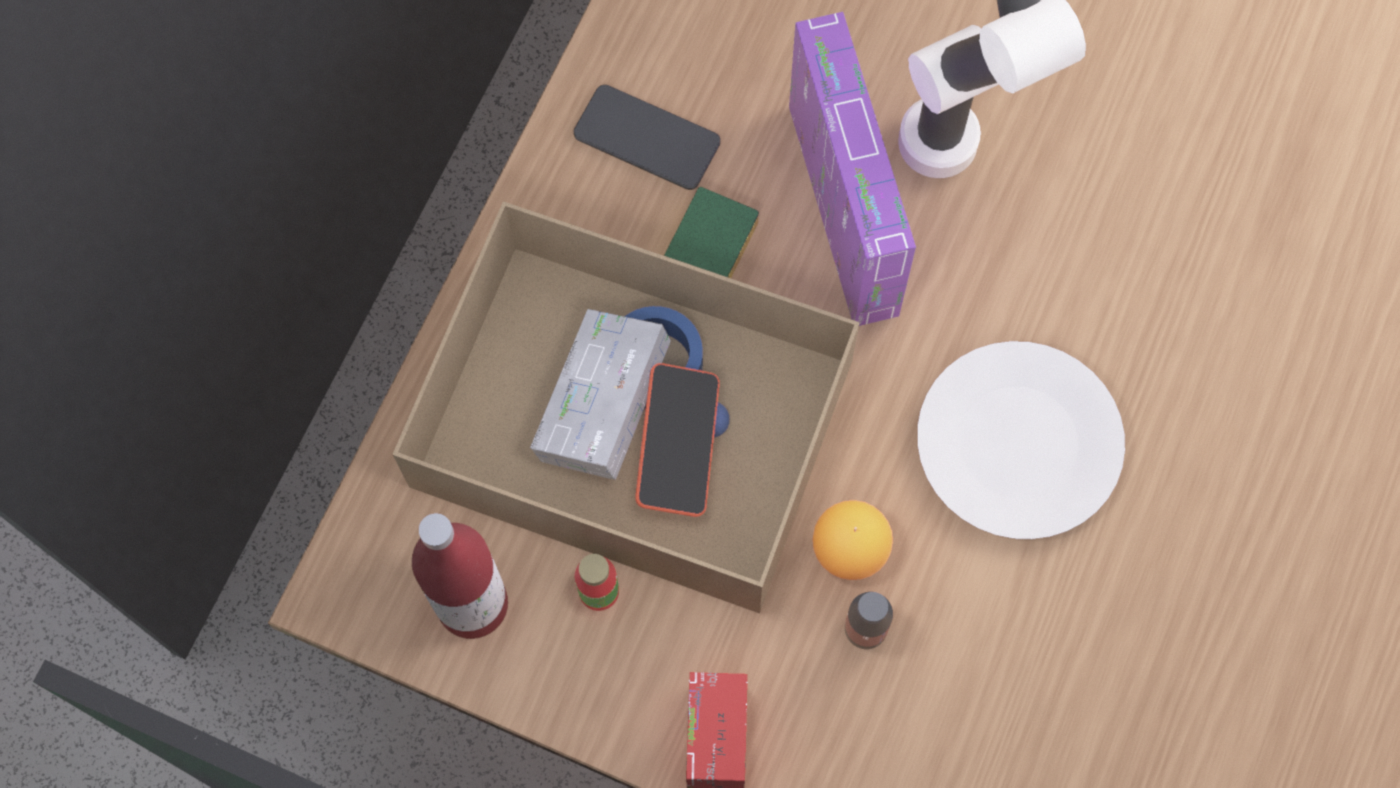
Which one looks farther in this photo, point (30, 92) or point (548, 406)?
point (548, 406)

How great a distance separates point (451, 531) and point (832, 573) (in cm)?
44.9

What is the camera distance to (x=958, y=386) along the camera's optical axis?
2.200 metres

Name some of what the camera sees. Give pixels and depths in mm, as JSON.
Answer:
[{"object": "phone", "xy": [677, 440], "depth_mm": 2106}, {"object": "box", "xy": [716, 730], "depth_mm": 2022}]

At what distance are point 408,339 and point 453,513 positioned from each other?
0.922 m

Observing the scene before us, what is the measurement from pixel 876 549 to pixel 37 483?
2.988ft

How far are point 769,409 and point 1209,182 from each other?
56.8 centimetres

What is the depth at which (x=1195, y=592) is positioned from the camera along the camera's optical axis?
2137 millimetres

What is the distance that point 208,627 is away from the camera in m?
2.910

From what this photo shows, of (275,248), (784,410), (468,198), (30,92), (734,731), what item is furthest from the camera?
(468,198)

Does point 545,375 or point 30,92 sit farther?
point 545,375

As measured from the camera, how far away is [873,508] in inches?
82.95

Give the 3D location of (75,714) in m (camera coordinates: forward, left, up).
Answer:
(2.871, 0.884, -0.454)

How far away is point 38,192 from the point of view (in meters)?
1.951

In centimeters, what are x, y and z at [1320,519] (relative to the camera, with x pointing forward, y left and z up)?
(216.2, -66.1, -13.4)

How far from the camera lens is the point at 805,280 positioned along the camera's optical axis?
2.254 meters

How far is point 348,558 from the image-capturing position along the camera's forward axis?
2.155m

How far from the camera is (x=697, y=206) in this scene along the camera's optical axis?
225.0 centimetres
